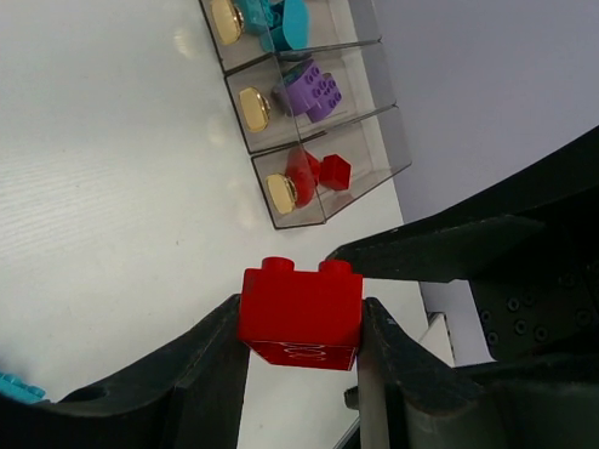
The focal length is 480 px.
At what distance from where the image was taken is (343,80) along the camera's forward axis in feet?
2.037

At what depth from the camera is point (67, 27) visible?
0.349 meters

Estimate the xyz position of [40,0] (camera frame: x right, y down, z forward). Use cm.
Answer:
(-17.7, -15.3, 33.7)

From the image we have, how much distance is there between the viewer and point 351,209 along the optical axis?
60.6 centimetres

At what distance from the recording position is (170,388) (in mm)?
76

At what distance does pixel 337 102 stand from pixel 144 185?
0.911ft

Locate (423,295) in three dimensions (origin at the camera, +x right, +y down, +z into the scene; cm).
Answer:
(21.0, 12.0, 78.7)

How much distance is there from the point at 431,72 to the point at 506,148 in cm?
15.0

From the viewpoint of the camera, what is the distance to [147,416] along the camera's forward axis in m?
0.061

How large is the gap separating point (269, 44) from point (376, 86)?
0.773ft

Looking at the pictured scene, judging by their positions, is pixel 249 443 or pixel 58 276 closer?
pixel 58 276

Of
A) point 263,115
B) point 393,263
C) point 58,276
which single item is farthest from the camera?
point 263,115

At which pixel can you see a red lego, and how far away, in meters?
(302,316), 0.120 meters

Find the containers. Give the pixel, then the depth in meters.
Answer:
(361, 136), 0.639 meters

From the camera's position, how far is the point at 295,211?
46.7 centimetres

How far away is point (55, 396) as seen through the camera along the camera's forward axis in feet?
1.017

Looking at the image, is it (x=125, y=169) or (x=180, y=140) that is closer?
(x=125, y=169)

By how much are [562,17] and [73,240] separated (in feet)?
1.916

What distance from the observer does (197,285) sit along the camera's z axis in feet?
1.338
